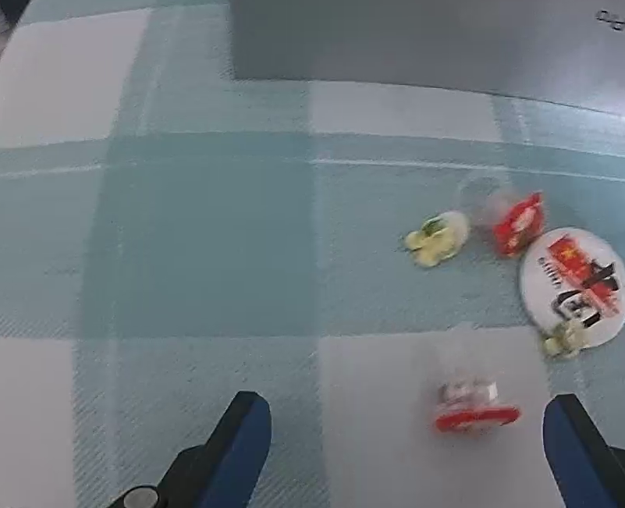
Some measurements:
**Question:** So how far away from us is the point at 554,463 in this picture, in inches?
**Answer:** 3.6 in

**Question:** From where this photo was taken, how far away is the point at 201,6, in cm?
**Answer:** 19.0 cm

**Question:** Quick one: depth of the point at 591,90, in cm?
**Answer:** 16.8 cm

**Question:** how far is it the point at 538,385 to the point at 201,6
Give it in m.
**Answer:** 0.200 m

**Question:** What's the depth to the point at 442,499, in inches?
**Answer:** 4.6 in

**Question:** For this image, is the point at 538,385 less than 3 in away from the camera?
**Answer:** nope

